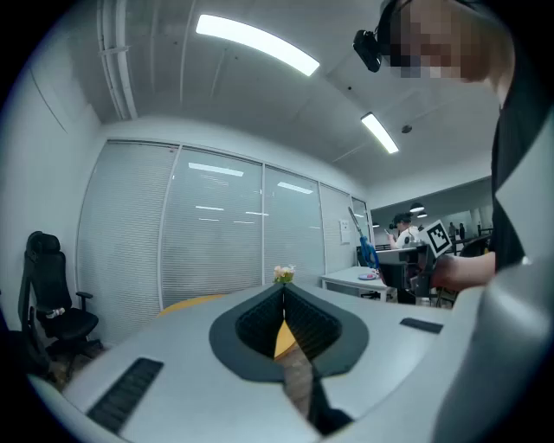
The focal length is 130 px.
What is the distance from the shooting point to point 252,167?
5.375 ft

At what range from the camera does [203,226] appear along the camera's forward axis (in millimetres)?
1241

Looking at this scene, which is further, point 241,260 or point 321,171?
point 321,171

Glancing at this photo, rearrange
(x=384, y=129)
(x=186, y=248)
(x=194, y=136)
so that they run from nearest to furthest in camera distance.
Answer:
(x=186, y=248), (x=194, y=136), (x=384, y=129)

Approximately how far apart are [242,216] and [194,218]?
52.3 cm

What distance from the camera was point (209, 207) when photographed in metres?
1.296

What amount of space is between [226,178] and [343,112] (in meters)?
2.418

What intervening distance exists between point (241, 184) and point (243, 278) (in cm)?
109.0

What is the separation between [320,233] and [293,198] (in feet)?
2.380

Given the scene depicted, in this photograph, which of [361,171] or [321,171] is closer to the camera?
[321,171]

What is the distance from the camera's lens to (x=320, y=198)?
2.196 meters

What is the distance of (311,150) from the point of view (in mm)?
2334

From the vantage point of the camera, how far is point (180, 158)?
47.01 inches

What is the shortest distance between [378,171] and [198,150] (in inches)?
166.53

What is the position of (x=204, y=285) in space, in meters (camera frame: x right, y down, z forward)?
(-0.737, 0.652, 1.138)

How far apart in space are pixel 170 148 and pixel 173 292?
1561 millimetres

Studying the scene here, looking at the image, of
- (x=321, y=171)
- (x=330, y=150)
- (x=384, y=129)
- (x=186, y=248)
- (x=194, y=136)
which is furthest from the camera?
(x=330, y=150)

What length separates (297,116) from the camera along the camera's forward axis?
2034 millimetres

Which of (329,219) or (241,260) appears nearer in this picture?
(241,260)

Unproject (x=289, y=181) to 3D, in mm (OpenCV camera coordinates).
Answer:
(175, -593, 1913)

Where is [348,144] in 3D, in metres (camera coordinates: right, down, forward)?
(1.672, -1.822, 2.625)

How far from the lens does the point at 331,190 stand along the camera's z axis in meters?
2.405

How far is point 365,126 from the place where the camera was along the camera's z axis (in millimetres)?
2094
